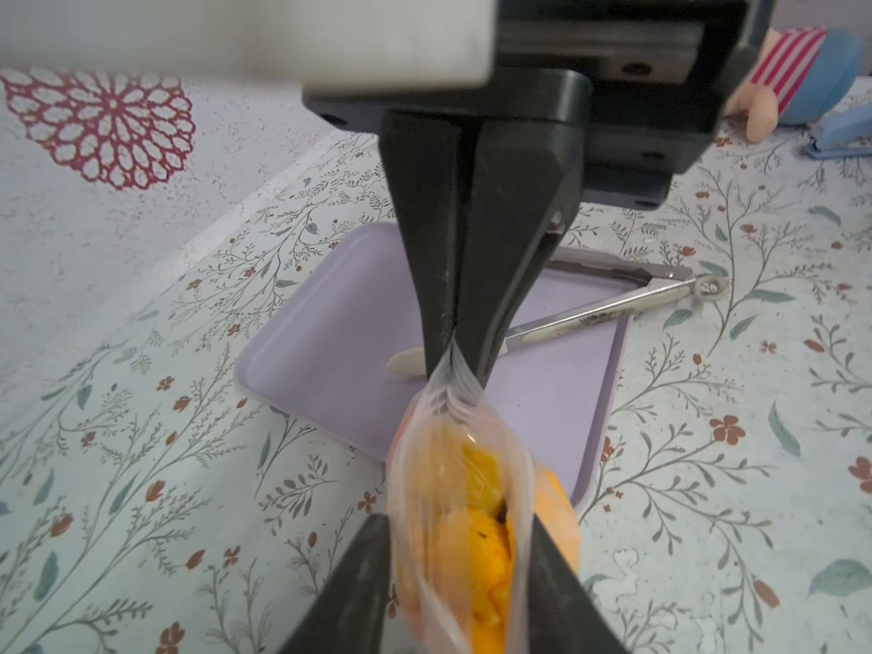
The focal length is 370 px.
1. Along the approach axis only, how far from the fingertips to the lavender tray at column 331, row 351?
Approx. 21 centimeters.
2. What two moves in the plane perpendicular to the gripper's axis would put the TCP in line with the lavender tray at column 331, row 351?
11 centimeters left, 8 centimeters down.
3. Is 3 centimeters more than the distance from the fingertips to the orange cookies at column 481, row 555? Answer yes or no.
Yes
